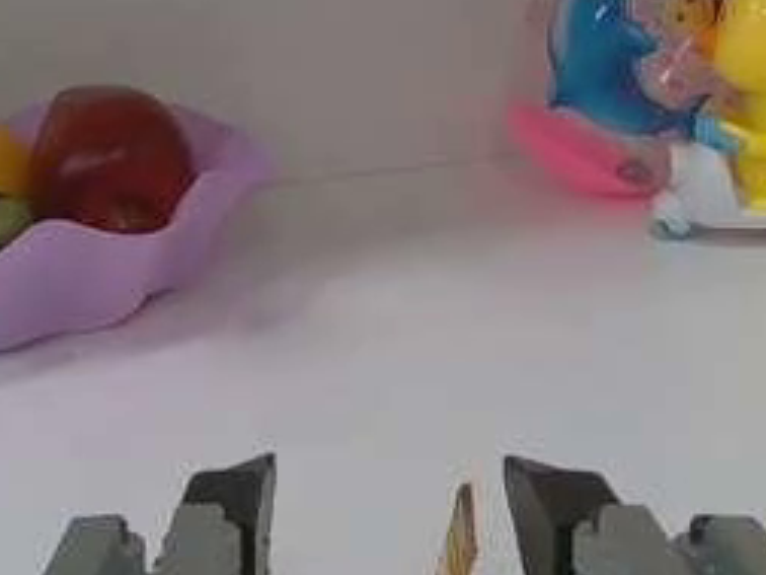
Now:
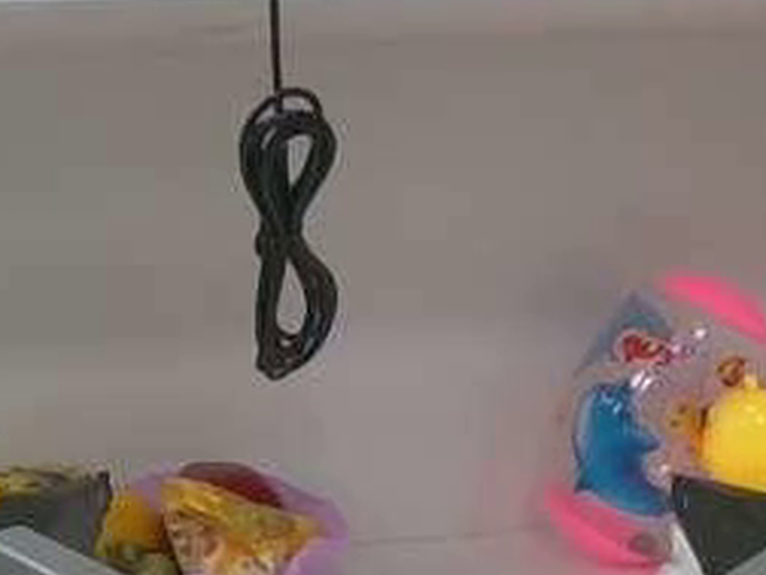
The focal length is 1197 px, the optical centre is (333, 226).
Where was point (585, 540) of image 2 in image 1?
[562, 167]
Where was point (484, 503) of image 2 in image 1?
[441, 131]
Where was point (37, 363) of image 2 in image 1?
out of view
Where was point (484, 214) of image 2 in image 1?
out of view
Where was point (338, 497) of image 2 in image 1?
[263, 128]
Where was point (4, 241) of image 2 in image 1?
out of view
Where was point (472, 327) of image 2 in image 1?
out of view
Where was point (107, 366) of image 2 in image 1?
out of view
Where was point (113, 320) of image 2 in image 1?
out of view
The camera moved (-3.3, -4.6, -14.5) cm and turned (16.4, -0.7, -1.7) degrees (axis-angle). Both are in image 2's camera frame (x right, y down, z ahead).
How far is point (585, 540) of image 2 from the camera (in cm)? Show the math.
In image 1: (562, 167)
Lens distortion: small
With the camera's turn undone = (562, 167) rotated by (-16.4, 0.7, 1.7) degrees = (581, 523)
Shift in y = 523 - 540 = -17 px
Pixels from centre = 523 - 226 = 297 px
Depth = (focal length · move down - pixels from centre · move ahead) / shift = (1197 · (-4.6) - 297 · (-14.5)) / (-17) = (-5506.2 - (-4306.5)) / (-17) = -1199.7 / (-17) = 70.6 cm
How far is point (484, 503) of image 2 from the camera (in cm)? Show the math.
In image 1: (441, 131)
Lens distortion: small
With the camera's turn undone = (441, 131) rotated by (-16.4, 0.7, 1.7) degrees = (456, 481)
Shift in x = 456 - 484 = -28 px
Pixels from centre = 456 - 333 = 123 px
Depth = (focal length · move right - pixels from centre · move ahead) / shift = (1197 · (-3.3) - 123 · (-14.5)) / (-28) = (-3950.1 - (-1783.5)) / (-28) = -2166.6 / (-28) = 77.4 cm
